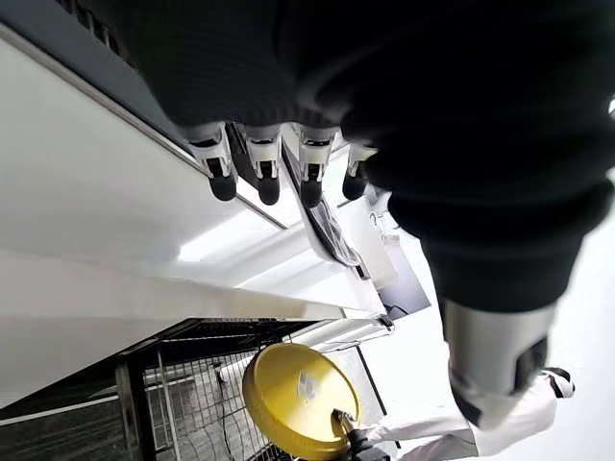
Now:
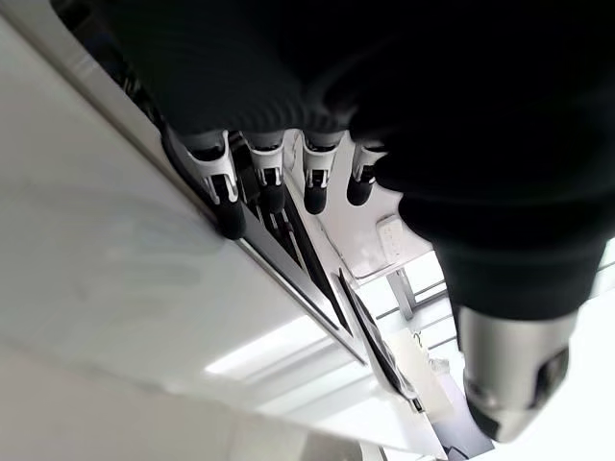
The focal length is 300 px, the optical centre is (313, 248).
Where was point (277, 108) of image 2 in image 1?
on the gripper
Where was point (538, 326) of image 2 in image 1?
on the gripper
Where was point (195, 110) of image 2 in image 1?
on the gripper
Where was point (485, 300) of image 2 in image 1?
on the gripper
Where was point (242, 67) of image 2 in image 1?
on the gripper
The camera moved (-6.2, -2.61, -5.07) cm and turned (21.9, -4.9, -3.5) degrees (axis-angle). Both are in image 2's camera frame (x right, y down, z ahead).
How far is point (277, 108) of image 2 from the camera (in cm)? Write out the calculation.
Match in image 1: it moves with the camera, so can't triangulate
Depth ≈ 7.2 cm
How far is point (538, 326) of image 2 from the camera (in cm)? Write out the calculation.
Match in image 1: it moves with the camera, so can't triangulate
Depth ≈ 6.6 cm
